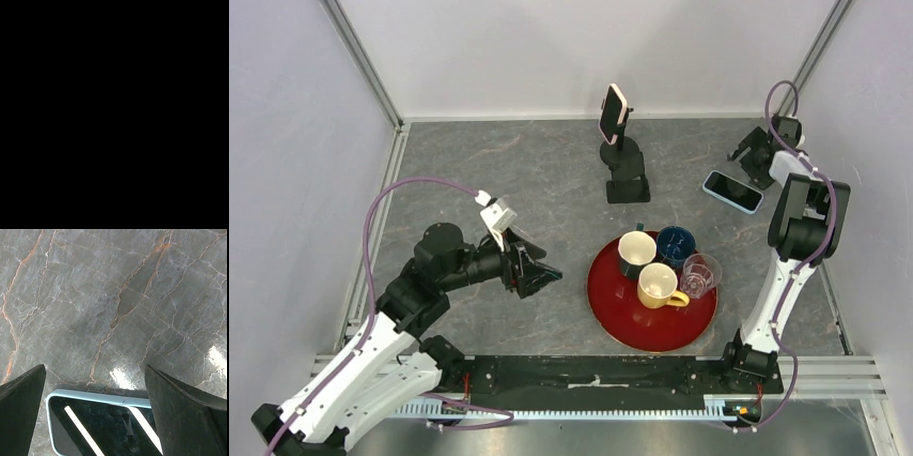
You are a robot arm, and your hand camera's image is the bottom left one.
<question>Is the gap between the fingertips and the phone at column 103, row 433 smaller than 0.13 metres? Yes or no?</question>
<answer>Yes</answer>
